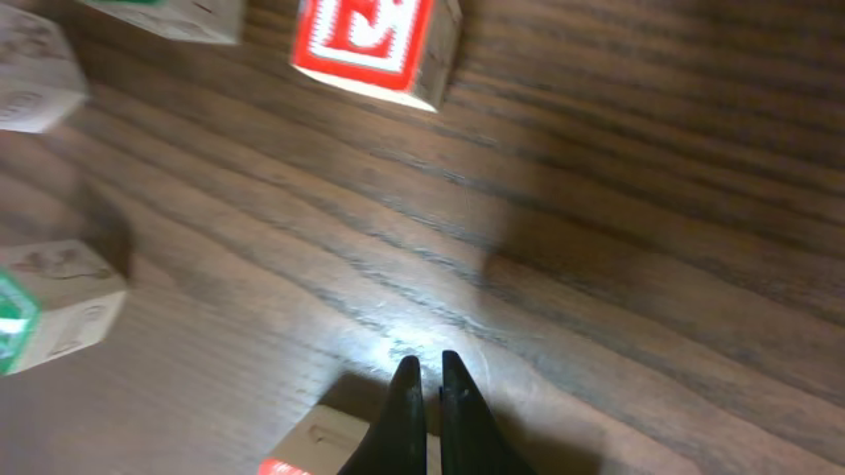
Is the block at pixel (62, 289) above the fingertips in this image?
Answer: Yes.
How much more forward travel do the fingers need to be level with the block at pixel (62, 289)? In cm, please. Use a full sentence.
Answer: The approach-axis offset between the TCP and the block at pixel (62, 289) is 4.4 cm.
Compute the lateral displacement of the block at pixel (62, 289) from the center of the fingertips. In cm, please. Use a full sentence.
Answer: The left-right offset of the block at pixel (62, 289) with respect to the end effector is 11.4 cm to the left.
